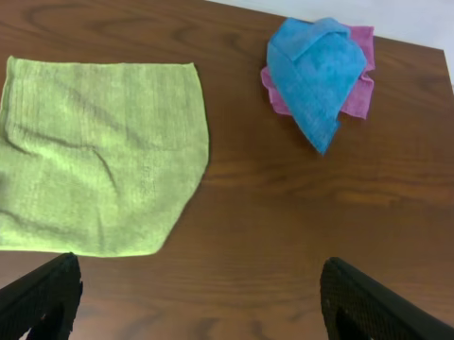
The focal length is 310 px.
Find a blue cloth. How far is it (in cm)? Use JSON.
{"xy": [316, 59], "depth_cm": 50.0}
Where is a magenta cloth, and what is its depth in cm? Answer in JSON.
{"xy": [356, 108], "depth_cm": 53.6}
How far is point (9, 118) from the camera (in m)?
0.43
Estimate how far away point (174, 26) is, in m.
0.53
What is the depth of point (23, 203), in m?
0.40
